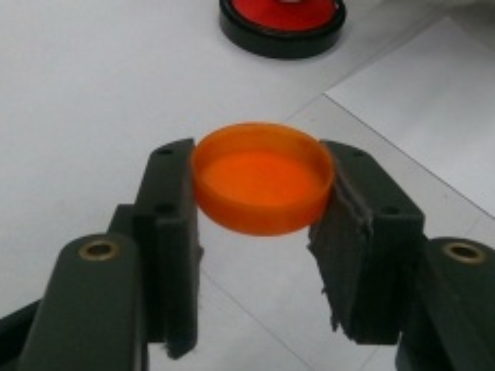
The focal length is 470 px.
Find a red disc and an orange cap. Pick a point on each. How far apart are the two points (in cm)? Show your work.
Red disc: at (285, 16), depth ≈ 24.7 cm
Orange cap: at (263, 174), depth ≈ 10.9 cm
Offset across the image ≈ 10.1 cm
Depth offset = 24.7 - 10.9 = 13.8 cm
Total distance = sqrt(offset across the image^2 + depth offset^2) = sqrt(10.1^2 + 13.8^2) = 17.1 cm
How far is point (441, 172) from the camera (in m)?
0.206
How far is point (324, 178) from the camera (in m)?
0.105
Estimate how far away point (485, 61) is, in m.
0.256
